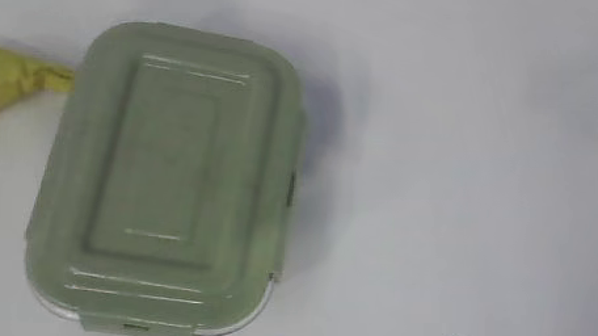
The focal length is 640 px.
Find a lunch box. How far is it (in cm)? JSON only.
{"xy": [164, 176], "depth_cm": 27.8}
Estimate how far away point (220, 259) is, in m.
0.272
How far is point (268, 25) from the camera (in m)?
0.377
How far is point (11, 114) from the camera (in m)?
0.336
